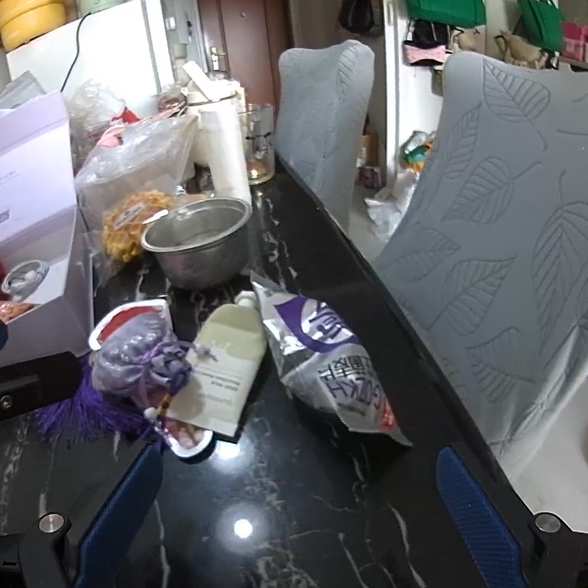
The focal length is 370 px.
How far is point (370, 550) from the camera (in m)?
0.155
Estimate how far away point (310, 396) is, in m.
0.180
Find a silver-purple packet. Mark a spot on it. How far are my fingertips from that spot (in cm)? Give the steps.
Where the fingertips would meet: at (302, 441), depth ≈ 12.9 cm
Silver-purple packet: at (322, 361), depth ≈ 19.0 cm
Ahead = object depth − fingertip depth = 19.0 − 12.9 = 6.1 cm
Right of the fingertips ≈ 1.1 cm
Down from the fingertips ≈ -2.5 cm
Straight-line distance = √(ahead² + right² + down²) = √(6.1² + 1.1² + (-2.5)²) = 6.7 cm
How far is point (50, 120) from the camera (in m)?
0.413
